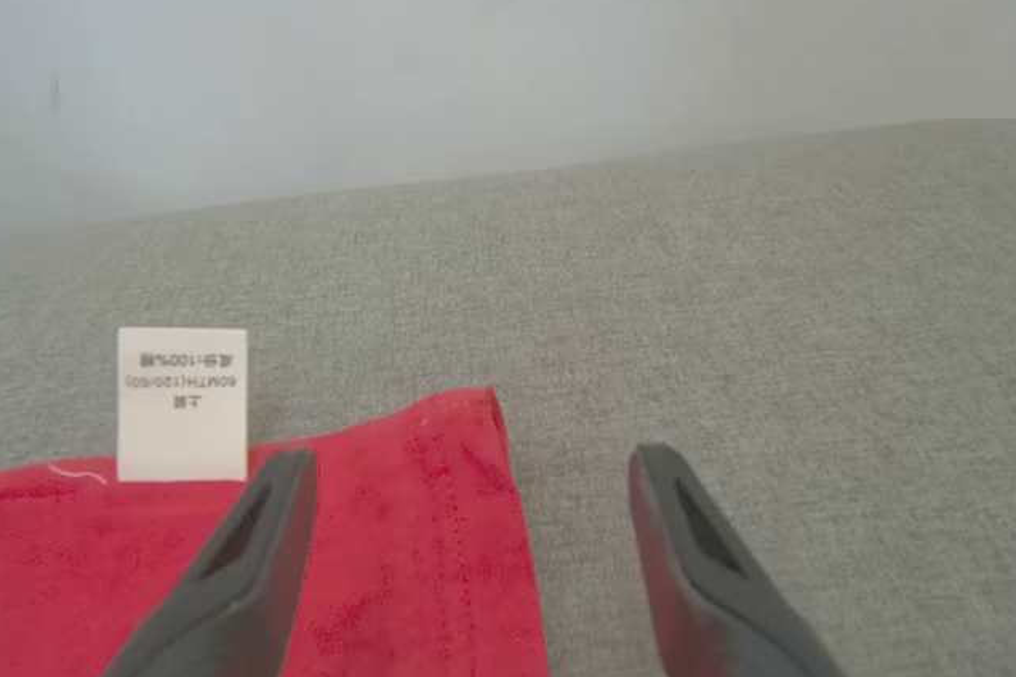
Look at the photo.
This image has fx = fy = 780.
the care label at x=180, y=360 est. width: 1 inch
